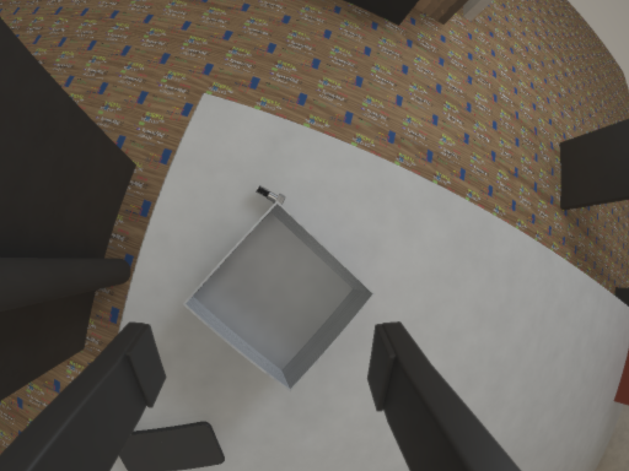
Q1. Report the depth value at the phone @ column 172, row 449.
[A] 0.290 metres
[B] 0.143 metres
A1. [A]

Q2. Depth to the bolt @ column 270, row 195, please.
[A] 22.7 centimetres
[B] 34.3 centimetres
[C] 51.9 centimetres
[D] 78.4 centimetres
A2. [B]

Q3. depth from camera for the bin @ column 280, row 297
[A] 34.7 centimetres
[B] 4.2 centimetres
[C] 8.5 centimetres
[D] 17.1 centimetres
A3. [A]

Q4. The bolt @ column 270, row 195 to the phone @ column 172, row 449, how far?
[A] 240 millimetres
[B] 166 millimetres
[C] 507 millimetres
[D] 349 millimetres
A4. [D]

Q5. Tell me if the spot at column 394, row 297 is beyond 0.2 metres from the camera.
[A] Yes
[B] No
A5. [A]

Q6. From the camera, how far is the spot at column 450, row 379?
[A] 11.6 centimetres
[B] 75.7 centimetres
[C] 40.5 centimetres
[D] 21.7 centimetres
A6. [C]

